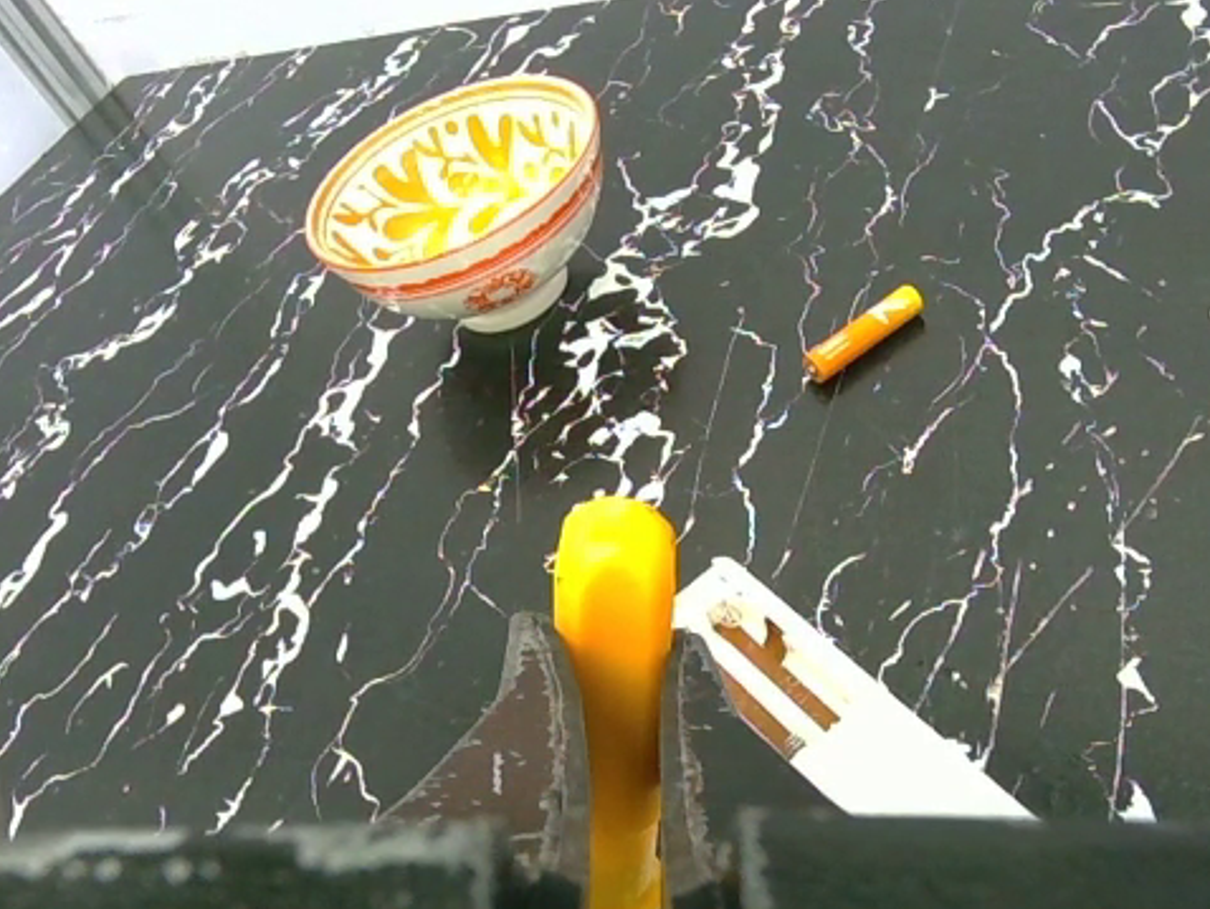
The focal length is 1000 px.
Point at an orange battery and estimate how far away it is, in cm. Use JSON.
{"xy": [834, 355], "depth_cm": 31.3}
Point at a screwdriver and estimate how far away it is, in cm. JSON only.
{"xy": [616, 553], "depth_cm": 12.1}
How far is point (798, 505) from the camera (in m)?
0.292
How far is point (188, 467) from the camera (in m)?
0.395
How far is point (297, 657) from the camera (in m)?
0.314
